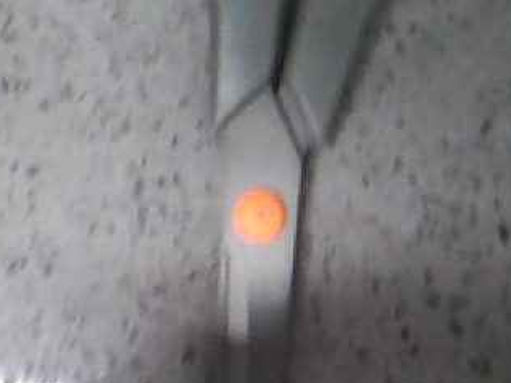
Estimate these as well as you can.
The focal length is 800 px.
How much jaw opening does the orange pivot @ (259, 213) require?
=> 1.1 cm
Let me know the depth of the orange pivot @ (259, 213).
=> The depth is 15.6 cm.
